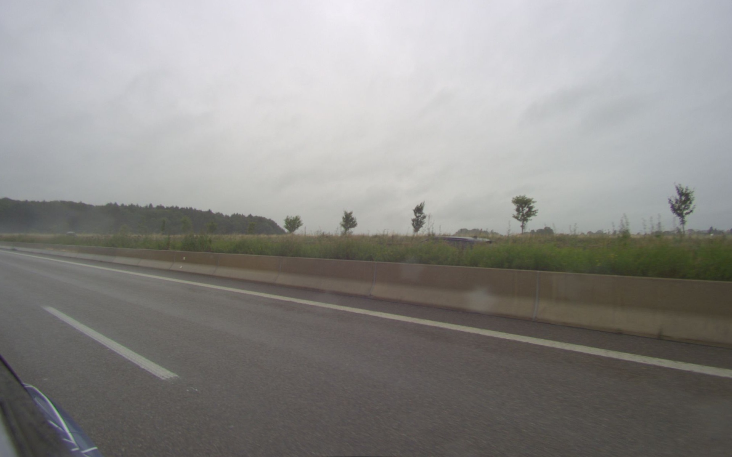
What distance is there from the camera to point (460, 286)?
7.20 metres

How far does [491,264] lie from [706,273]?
9.84 ft

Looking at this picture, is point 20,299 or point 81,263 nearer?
point 20,299

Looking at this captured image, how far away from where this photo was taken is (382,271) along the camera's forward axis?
8.42 metres

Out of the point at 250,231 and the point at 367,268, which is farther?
the point at 250,231

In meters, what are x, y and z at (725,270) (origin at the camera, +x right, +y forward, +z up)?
(4.88, 5.09, -0.57)

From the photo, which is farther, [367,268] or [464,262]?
[367,268]

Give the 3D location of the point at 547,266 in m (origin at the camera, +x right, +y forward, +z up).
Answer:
(3.28, 6.67, -0.67)

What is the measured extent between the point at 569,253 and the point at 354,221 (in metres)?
37.4

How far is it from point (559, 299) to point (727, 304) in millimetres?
1925

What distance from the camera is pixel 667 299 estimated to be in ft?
17.0

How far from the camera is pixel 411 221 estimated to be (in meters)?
37.6

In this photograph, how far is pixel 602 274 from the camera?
577 centimetres

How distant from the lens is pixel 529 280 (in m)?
6.44

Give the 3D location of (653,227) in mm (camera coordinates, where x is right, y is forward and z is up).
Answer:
(4734, 6150, -8)

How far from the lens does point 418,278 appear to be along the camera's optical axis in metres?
7.79

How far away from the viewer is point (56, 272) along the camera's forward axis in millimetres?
16041

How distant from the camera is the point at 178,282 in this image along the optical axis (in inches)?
473

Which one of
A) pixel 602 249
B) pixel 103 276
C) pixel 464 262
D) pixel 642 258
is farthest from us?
pixel 103 276

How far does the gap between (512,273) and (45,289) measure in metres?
12.3

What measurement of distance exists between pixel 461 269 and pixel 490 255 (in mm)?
666

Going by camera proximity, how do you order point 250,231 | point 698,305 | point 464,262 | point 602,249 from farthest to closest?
point 250,231 → point 464,262 → point 602,249 → point 698,305

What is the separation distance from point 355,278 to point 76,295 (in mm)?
6977
